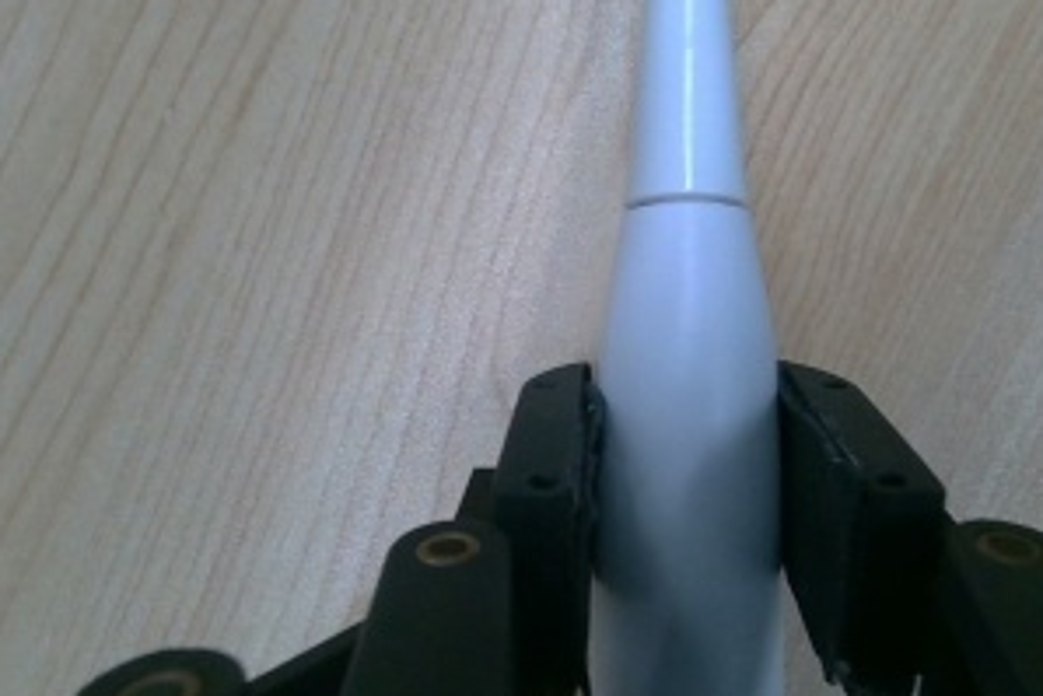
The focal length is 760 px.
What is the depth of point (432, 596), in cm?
6.4
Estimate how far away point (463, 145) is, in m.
0.11
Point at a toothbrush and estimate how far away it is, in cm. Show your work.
Pixel: (687, 620)
Endpoints: (600, 384), (775, 384)
Size in pixels = 775 - 600 = 175 px
Real size: about 2.0 cm
Distance = focal length * real size / size in pixels = 760 * 2.0 / 175 = 8.7 cm
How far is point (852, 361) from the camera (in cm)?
11.0
